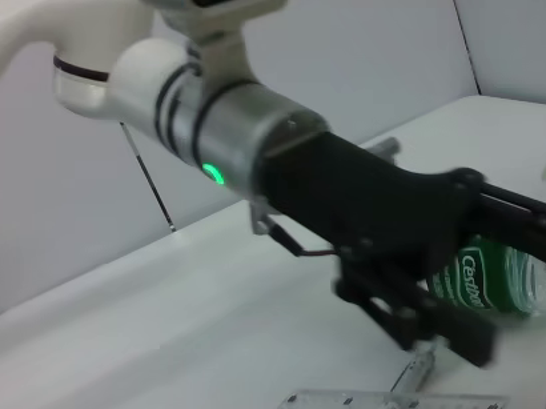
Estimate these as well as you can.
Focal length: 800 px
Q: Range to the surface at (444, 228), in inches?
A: 13.6
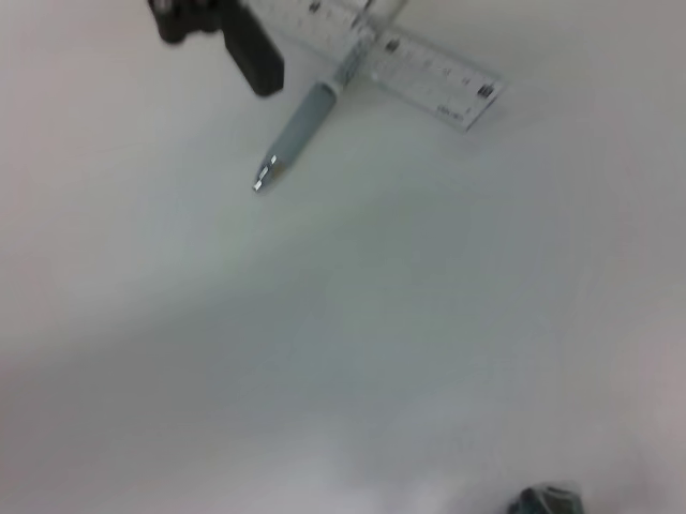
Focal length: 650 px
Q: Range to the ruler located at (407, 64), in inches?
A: 11.3
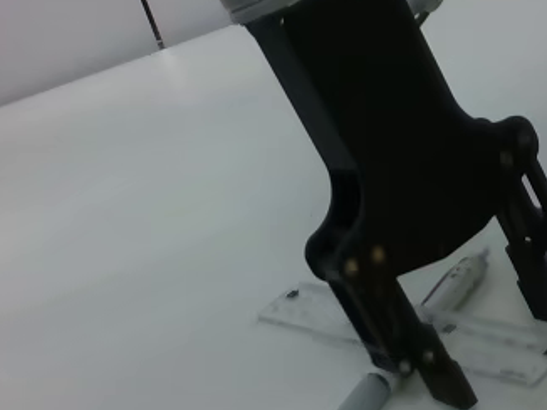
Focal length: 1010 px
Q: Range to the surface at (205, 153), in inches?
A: 25.0
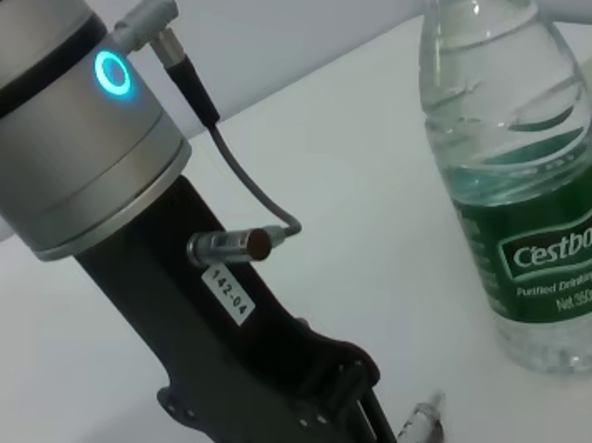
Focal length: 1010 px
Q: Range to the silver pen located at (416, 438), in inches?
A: 14.9
